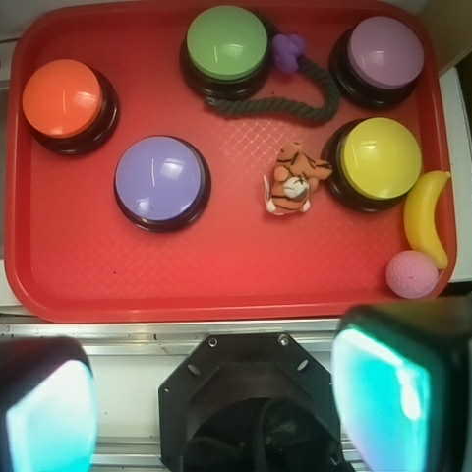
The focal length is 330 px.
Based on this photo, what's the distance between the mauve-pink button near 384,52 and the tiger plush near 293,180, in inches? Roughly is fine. about 6 inches
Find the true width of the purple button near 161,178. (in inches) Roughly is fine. about 3 inches
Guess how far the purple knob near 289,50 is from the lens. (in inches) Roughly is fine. about 11 inches
